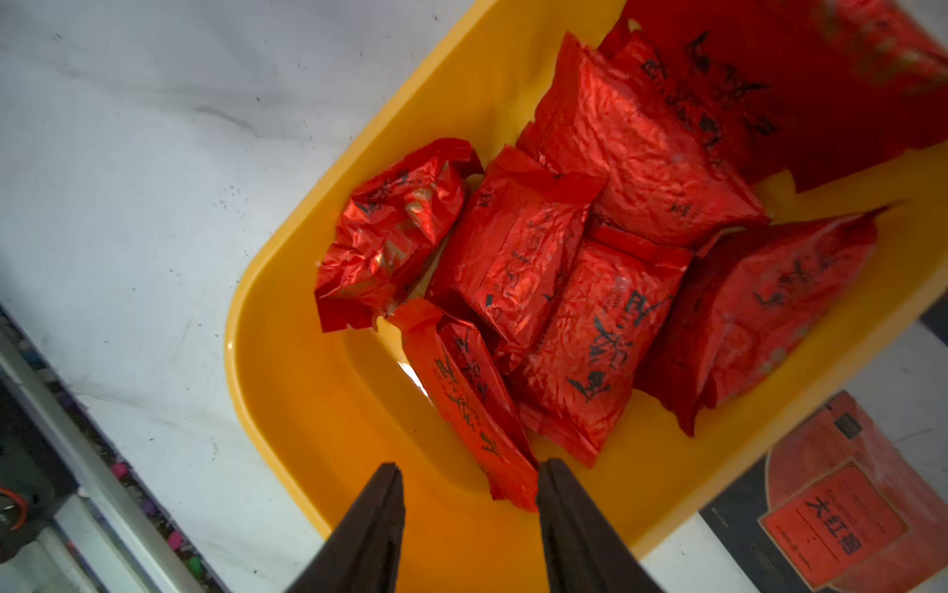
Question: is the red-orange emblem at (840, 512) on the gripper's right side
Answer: Yes.

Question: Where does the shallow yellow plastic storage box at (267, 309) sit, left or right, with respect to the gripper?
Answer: Left.

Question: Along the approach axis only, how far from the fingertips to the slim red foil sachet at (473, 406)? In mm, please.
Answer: ~39 mm.

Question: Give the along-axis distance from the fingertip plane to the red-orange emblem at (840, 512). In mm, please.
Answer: ~34 mm.

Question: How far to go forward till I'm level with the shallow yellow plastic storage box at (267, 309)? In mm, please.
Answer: ~54 mm.

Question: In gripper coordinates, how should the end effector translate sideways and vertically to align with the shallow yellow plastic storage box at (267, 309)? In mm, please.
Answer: 82 mm left, 21 mm up.

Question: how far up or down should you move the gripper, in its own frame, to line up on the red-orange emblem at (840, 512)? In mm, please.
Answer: 68 mm down.

